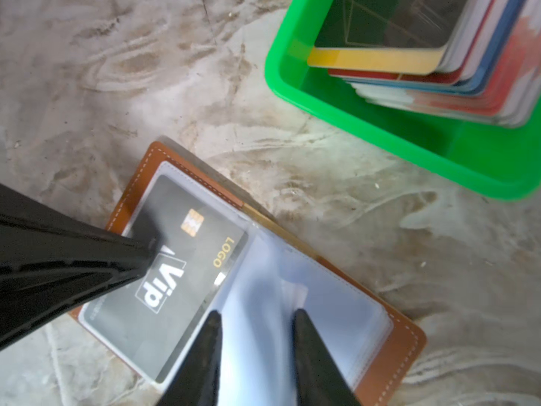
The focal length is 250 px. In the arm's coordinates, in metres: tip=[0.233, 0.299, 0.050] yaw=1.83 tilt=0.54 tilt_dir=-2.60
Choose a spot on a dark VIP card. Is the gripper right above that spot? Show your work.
Dark VIP card: at (147, 317)
Spot straight below the gripper: (265, 306)
Gap right in the picture ≈ -0.062 m
Gap up in the picture ≈ -0.012 m
Picture right, in the arm's axes = (cos(yaw), sin(yaw)) = (cos(1.83), sin(1.83)) = (-0.256, 0.967)
Picture up, in the arm's axes = (-sin(yaw), cos(yaw)) = (-0.967, -0.256)
Move = gap right · picture right + gap up · picture up = -0.062 · (-0.256, 0.967) + (-0.012) · (-0.967, -0.256) = (0.027, -0.057) m
New position = tip + move = (0.233, 0.299) + (0.027, -0.057) = (0.260, 0.242) m
Distance to move = √(0.027² + (-0.057)²) = 0.063 m
Lined up (within 0.02 m)? 0.063 ≥ 0.02, so no
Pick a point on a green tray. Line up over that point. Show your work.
Green tray: at (499, 161)
Spot straight below the gripper: (265, 306)
Gap right in the picture ≈ 0.084 m
Gap up in the picture ≈ 0.058 m
Picture right, in the arm's axes = (cos(yaw), sin(yaw)) = (cos(1.83), sin(1.83)) = (-0.256, 0.967)
Picture up, in the arm's axes = (-sin(yaw), cos(yaw)) = (-0.967, -0.256)
Move = gap right · picture right + gap up · picture up = 0.084 · (-0.256, 0.967) + 0.058 · (-0.967, -0.256) = (-0.078, 0.066) m
New position = tip + move = (0.233, 0.299) + (-0.078, 0.066) = (0.155, 0.365) m
Distance to move = √((-0.078)² + 0.066²) = 0.102 m
Already lined up (within 0.02 m)? 0.102 ≥ 0.02, so no
